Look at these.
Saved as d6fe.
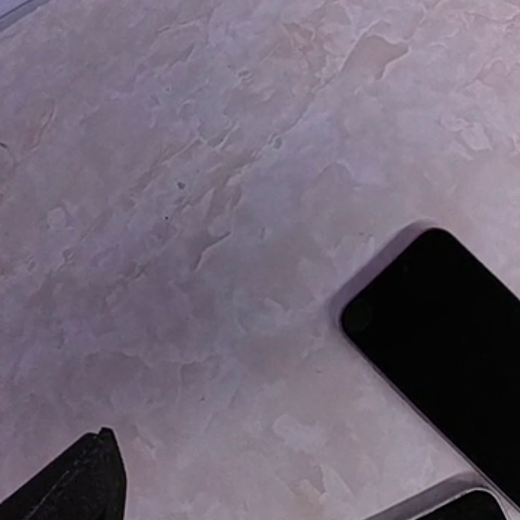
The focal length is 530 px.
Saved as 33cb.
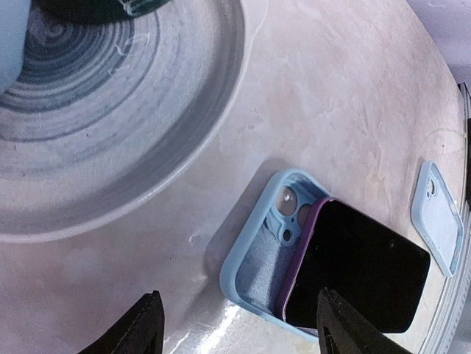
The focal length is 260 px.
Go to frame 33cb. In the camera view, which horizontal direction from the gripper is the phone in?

right

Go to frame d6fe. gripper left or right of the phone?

left

